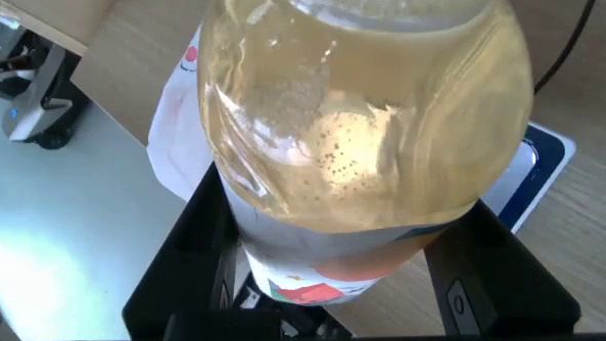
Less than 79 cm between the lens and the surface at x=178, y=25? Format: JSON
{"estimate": true}

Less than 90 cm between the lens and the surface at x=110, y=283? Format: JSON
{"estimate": false}

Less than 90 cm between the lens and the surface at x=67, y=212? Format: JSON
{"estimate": false}

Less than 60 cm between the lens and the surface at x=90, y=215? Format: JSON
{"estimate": false}

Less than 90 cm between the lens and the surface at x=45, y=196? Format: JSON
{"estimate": false}

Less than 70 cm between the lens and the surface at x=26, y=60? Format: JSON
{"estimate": false}

